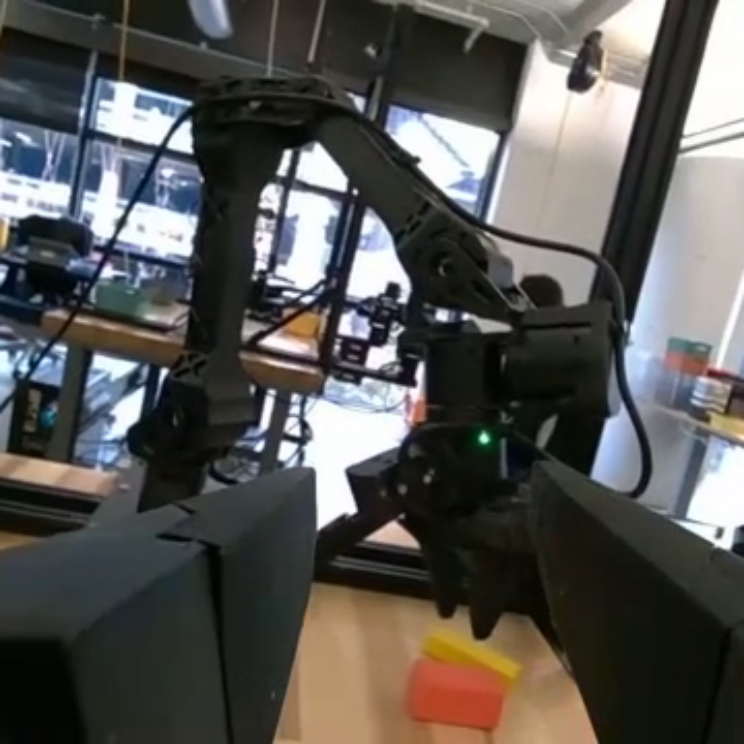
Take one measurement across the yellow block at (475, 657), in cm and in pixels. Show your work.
Real span ≈ 7.5 cm
Edge pixels: (427, 640), (519, 672)
Span in pixels = √((519 − 427)² + (672 − 640)²) = 97 px
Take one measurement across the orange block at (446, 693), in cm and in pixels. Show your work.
Real span ≈ 6.8 cm
Edge pixels: (408, 687), (503, 703)
Span in pixels = √((503 − 408)² + (703 − 687)²) = 96 px
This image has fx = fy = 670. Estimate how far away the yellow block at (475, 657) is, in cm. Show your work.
Depth = focal length × real span / span in pixels = 670 × 7.5 / 97 = 51.8 cm
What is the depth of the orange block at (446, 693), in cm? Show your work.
Depth = focal length × real span / span in pixels = 670 × 6.8 / 96 = 47.5 cm
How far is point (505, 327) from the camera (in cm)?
45.0
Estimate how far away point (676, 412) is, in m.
3.691
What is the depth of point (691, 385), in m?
3.669
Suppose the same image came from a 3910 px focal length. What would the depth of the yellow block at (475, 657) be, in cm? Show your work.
Depth = focal length × real span / span in pixels = 3910 × 7.5 / 97 = 302.3 cm
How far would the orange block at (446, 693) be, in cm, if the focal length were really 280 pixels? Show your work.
Depth = focal length × real span / span in pixels = 280 × 6.8 / 96 = 19.8 cm
